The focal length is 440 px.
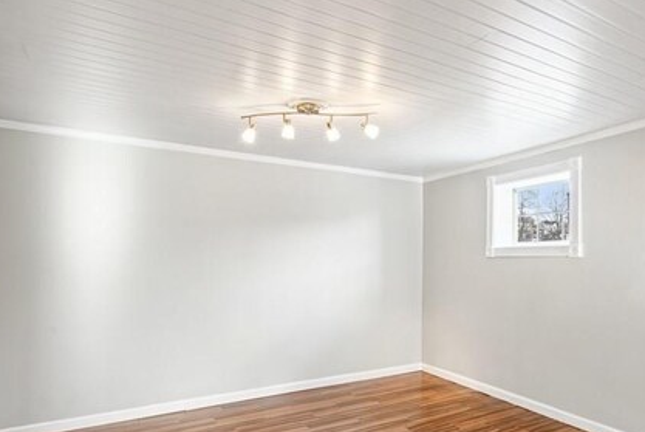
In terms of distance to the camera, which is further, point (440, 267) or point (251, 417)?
point (440, 267)

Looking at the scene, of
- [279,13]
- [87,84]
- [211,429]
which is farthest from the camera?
[211,429]

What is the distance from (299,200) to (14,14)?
8.95 ft

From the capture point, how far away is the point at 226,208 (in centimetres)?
417

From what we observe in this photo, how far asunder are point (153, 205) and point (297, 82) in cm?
194

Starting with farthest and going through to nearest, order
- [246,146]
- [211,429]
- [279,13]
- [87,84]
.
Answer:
[246,146] > [211,429] > [87,84] > [279,13]

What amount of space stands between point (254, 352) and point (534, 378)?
8.27ft

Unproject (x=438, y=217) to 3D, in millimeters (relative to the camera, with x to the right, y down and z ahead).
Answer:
(1318, 24, 4868)

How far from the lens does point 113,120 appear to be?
3.45m

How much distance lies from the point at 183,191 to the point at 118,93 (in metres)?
1.23

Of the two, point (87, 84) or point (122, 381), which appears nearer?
point (87, 84)

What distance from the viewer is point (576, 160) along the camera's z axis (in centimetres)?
332

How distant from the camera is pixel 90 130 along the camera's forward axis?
12.3 feet

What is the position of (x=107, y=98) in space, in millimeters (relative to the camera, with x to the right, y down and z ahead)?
(-1294, -708, 3001)

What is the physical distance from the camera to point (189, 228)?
13.2 feet

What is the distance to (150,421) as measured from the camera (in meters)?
3.63

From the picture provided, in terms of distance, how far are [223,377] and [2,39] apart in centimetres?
289

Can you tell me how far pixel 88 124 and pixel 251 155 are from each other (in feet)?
4.17

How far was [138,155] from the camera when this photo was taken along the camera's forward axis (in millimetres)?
3899

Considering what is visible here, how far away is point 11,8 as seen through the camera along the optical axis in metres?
1.98

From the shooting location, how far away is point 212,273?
4070 mm

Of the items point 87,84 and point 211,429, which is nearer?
point 87,84

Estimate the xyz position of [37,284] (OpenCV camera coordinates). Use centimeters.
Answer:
(-204, 51, 351)
